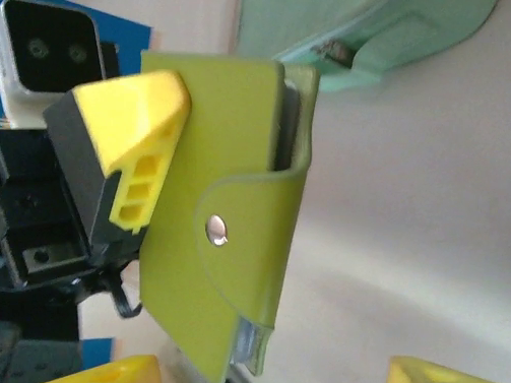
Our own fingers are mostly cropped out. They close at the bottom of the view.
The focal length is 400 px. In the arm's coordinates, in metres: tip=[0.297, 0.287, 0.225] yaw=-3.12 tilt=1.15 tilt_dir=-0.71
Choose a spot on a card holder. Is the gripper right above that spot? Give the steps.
Card holder: pixel (218, 190)
Where the gripper would land: right of the image
Offset right in the image ≈ -0.028 m
Offset up in the image ≈ 0.052 m
Image right, in the arm's axes = (cos(yaw), sin(yaw)) = (cos(-3.12), sin(-3.12)) = (-1.000, -0.022)
Image up, in the arm's axes = (-sin(yaw), cos(yaw)) = (0.022, -1.000)
Move = offset right × image right + offset up × image up = -0.028 × (-1.000, -0.022) + 0.052 × (0.022, -1.000) = (0.029, -0.051) m
Target = tip + move = (0.297, 0.287) + (0.029, -0.051) = (0.326, 0.236) m
Distance to move = √(0.029² + (-0.051)²) = 0.059 m
Lined up (within 0.02 m)? 0.059 ≥ 0.02, so no
